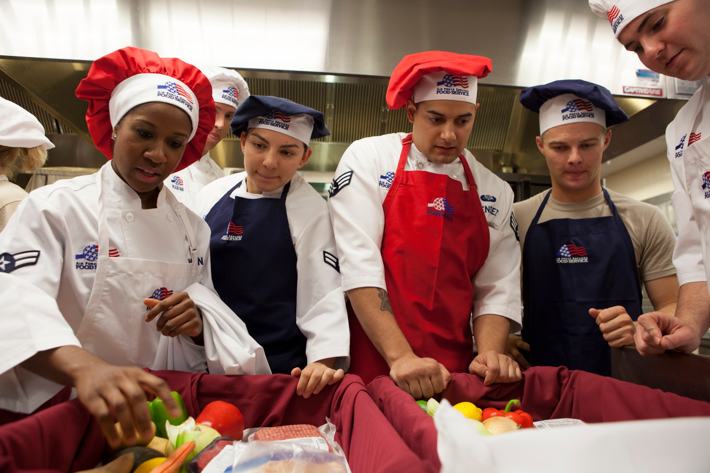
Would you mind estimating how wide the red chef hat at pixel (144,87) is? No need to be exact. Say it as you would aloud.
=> twenty-seven centimetres
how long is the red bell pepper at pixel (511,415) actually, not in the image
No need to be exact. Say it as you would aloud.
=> nine centimetres
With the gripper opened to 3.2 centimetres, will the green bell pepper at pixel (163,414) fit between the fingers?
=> no
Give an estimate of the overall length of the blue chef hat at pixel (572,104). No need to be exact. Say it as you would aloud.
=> thirty-one centimetres
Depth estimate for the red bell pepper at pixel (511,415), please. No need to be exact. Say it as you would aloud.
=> one hundred three centimetres
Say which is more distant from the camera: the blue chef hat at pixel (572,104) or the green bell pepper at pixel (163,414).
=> the blue chef hat
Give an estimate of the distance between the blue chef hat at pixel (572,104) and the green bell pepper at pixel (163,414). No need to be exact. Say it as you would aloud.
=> one hundred thirty-two centimetres
